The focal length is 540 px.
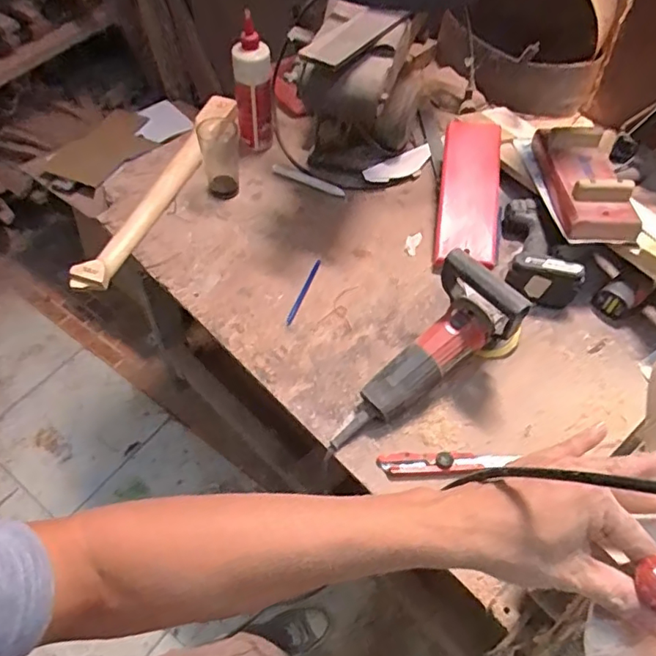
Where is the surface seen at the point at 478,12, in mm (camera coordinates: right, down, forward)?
(310, -649, 1193)

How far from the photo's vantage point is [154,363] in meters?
1.60

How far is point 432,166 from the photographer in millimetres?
1066

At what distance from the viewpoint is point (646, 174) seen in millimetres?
1029

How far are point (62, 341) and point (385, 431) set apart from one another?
1299mm

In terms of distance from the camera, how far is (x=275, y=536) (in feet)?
1.07

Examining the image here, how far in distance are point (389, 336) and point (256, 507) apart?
52.6 centimetres

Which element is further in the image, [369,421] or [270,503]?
[369,421]

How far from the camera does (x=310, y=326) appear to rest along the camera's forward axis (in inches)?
33.55

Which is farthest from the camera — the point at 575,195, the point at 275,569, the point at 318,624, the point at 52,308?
the point at 52,308

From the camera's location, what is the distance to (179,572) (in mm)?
312

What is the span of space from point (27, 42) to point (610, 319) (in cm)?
177.1

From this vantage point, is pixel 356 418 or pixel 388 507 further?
pixel 356 418

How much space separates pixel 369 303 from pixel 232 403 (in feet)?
2.62

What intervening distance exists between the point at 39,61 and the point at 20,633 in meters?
1.86

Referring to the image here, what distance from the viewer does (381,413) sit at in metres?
0.72

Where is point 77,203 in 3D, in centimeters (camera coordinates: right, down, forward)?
(-70.1, -34.6, 152.0)

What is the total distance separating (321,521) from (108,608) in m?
0.14

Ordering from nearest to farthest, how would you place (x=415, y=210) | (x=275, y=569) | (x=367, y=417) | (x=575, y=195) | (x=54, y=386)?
(x=275, y=569) → (x=367, y=417) → (x=575, y=195) → (x=415, y=210) → (x=54, y=386)

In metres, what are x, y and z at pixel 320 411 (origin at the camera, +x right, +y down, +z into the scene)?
(-0.011, 0.119, 0.763)

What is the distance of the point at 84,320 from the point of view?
5.593 feet

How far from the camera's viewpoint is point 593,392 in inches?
30.43

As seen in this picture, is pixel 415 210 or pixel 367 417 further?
pixel 415 210
